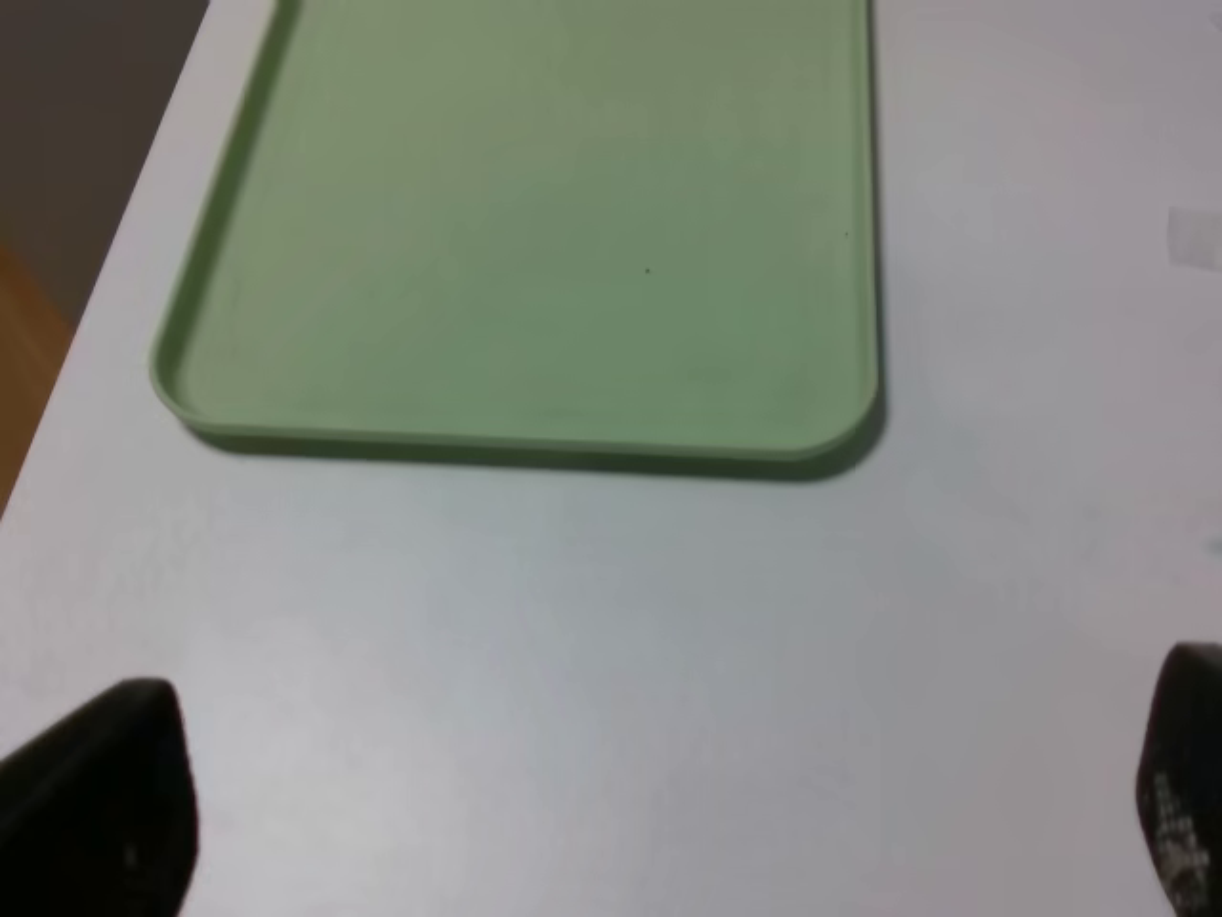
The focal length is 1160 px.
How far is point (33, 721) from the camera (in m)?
0.370
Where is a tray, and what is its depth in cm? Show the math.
Location: (533, 230)
Opposite edges: (195, 239), (873, 239)
Size in the image = 873 - 195 = 678 px
Physical size ≈ 26.4 cm
Distance from the camera = focal length * physical size / size in the image = 1160 * 26.4 / 678 = 45.2 cm
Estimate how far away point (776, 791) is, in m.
0.346
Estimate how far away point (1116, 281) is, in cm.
43.8
